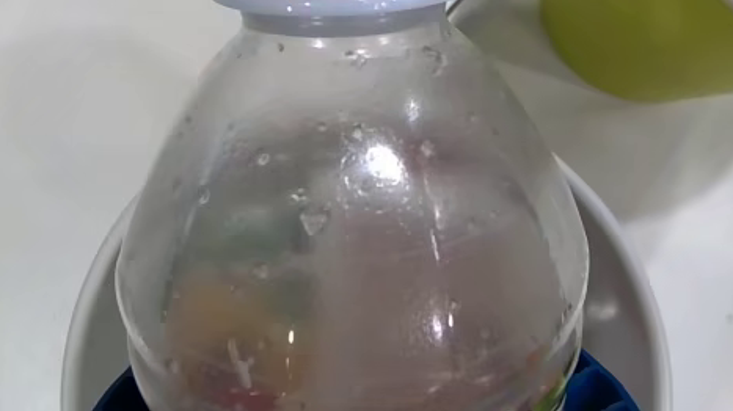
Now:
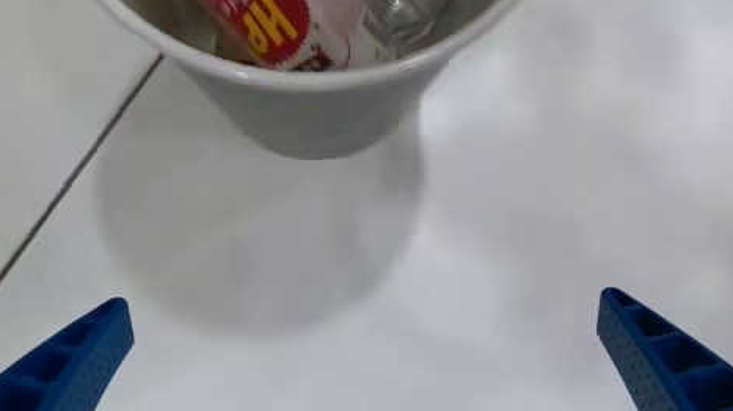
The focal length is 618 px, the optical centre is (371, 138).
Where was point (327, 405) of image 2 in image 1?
out of view
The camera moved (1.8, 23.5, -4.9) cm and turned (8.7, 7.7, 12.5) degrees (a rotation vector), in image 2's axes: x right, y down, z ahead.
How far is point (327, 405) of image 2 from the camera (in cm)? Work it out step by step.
Same point in image 1: out of view, so can't triangulate
Depth by eye ~ 40.2 cm
